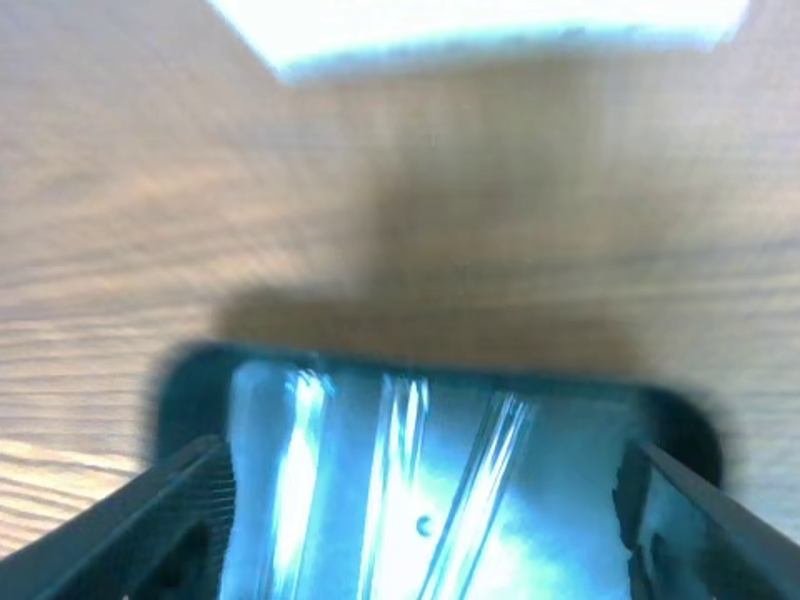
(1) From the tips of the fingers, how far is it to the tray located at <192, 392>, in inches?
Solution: about 5.4 in
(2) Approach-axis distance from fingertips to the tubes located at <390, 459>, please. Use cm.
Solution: about 6.9 cm
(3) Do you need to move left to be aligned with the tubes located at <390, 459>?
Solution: yes
